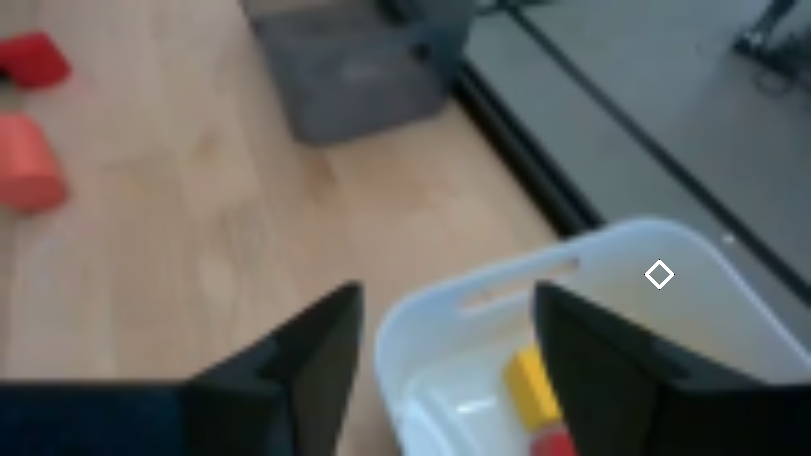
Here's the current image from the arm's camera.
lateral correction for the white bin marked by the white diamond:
Right.
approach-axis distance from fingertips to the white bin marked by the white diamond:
0.060 m.
